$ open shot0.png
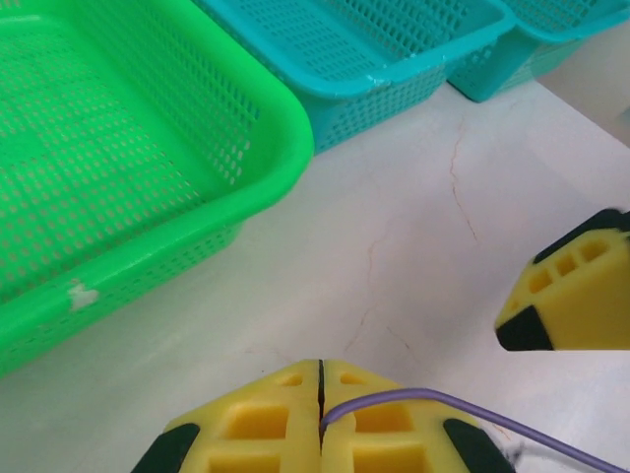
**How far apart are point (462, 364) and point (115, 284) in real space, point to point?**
Roughly 8.8 inches in a straight line.

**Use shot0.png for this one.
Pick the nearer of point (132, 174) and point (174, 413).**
Point (174, 413), by the look of it.

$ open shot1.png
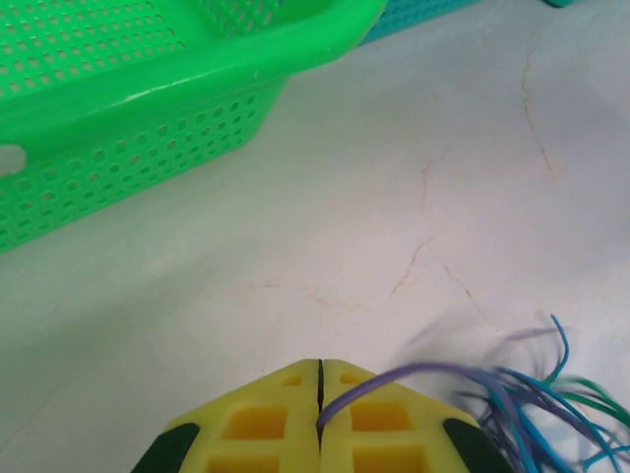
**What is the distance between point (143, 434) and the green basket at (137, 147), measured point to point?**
Approximately 4.1 inches.

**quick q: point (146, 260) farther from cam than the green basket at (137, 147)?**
Yep.

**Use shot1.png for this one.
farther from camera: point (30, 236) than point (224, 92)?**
Yep.

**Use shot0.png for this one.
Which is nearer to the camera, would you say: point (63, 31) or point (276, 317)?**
Point (276, 317) is the nearer one.

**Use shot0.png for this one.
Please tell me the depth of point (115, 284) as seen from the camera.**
The camera is 5.9 inches from point (115, 284).

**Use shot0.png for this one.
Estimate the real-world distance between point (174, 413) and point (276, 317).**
Estimated: 3.2 inches.

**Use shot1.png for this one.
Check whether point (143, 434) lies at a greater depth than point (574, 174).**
Nope.

